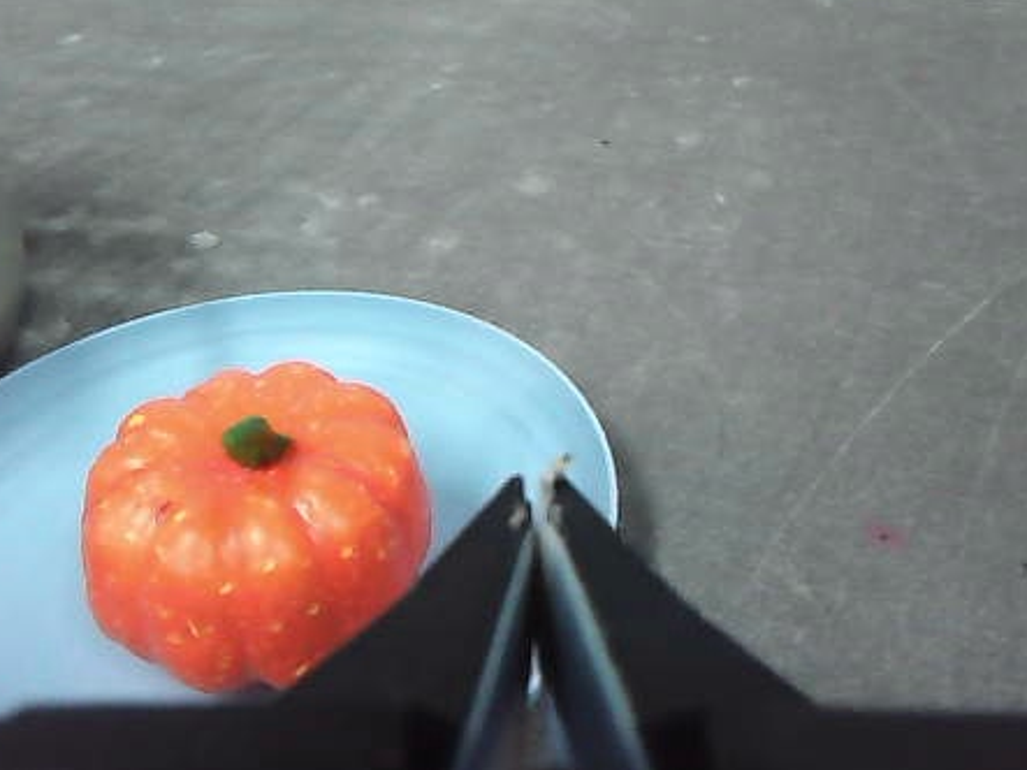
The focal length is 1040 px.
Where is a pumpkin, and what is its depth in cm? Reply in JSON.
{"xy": [253, 520], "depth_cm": 22.4}
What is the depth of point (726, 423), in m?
0.331
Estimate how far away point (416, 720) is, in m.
0.061
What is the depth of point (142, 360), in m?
0.341
